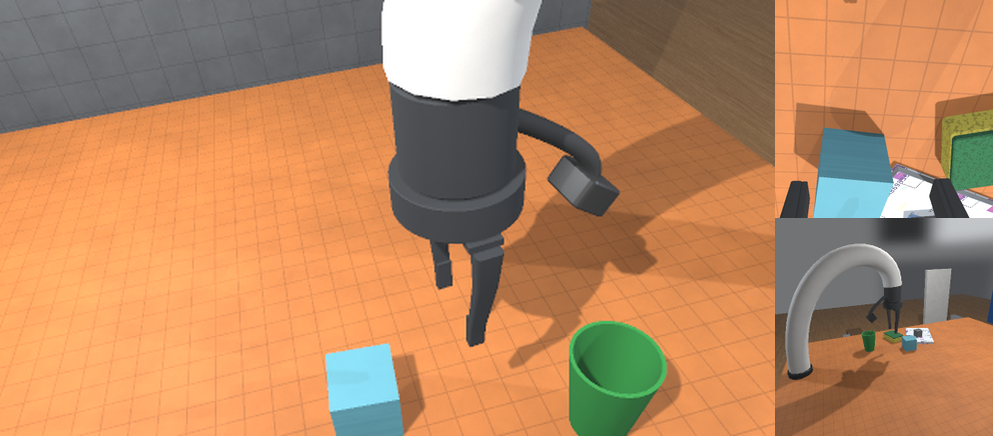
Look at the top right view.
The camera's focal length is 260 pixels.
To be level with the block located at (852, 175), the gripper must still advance fifty-four millimetres.
